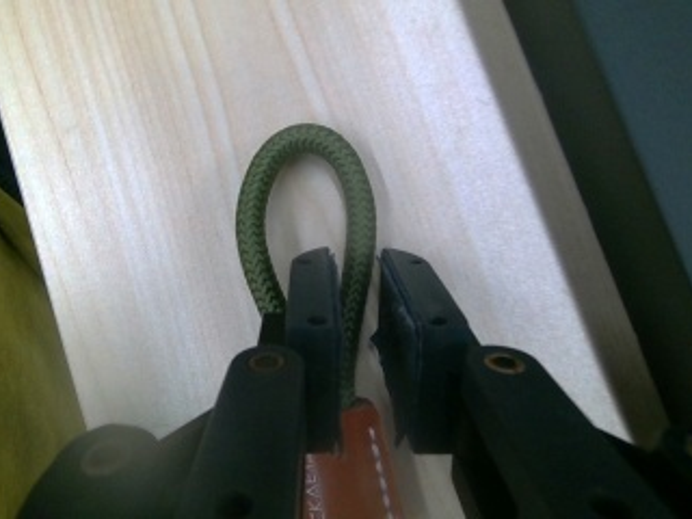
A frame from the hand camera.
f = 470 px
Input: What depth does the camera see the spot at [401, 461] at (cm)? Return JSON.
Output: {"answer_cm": 9.4}
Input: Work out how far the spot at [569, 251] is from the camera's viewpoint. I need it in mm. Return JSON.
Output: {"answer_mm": 109}
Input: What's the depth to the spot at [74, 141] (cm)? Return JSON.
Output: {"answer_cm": 12.0}
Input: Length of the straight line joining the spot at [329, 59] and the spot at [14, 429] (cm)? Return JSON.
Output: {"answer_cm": 16.1}
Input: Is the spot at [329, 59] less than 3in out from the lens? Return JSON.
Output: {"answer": false}
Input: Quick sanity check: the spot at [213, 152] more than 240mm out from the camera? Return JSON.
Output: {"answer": false}
